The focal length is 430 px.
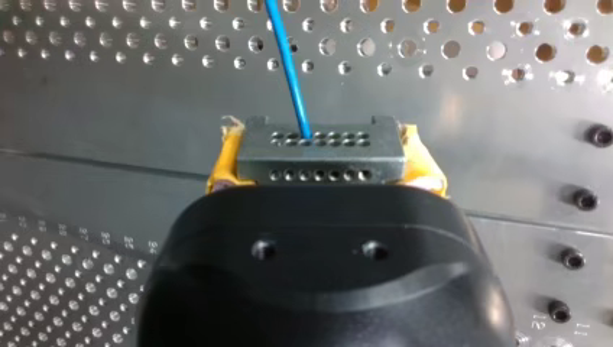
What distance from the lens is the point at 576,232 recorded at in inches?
8.16

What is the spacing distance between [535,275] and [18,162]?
0.35 meters

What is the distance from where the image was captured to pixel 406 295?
0.07 meters

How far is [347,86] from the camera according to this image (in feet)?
0.73

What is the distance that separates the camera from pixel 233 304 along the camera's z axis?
70mm

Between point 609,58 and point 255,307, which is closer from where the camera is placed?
point 255,307

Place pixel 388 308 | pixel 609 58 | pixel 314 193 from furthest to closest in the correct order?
pixel 609 58
pixel 314 193
pixel 388 308

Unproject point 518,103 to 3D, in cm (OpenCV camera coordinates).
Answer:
(9.8, -3.4, 20.0)

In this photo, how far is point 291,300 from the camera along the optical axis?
68 mm

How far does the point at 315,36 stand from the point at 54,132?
0.20m

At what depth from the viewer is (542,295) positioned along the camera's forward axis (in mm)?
221

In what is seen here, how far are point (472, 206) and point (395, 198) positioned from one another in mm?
147

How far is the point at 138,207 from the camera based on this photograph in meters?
0.29

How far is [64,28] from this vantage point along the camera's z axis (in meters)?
0.27

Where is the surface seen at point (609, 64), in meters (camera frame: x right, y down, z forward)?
(0.130, -0.049, 0.185)

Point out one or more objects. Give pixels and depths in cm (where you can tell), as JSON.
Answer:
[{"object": "blue cable", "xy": [289, 65]}, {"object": "grey connector", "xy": [318, 148], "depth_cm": 12.4}]

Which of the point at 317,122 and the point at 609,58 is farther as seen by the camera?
the point at 317,122

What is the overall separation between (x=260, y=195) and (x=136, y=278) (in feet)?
0.84
